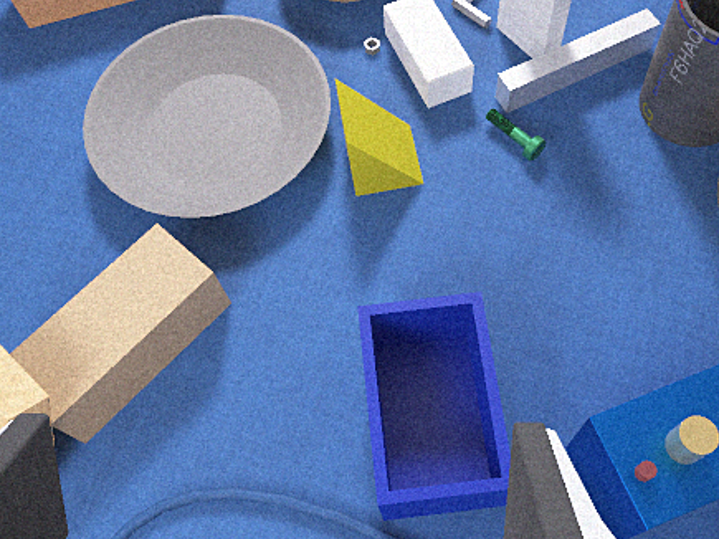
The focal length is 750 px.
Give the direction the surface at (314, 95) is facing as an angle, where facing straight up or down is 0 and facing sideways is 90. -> around 33 degrees
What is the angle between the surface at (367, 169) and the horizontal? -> around 90 degrees
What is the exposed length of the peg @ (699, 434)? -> around 2.0 cm
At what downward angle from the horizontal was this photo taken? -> around 64 degrees
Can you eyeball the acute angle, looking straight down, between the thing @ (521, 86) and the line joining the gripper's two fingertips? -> around 28 degrees
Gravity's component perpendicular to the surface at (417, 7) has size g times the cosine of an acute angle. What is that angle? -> around 0 degrees
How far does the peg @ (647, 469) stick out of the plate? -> around 0.7 cm
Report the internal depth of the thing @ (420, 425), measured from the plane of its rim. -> around 4.7 cm
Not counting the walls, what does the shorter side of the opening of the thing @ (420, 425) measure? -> around 5.0 cm
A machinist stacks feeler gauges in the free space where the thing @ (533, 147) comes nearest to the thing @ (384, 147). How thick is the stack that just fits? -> around 4.7 cm
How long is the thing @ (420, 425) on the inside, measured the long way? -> around 8.4 cm
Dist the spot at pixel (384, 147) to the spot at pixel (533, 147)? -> around 8.9 cm
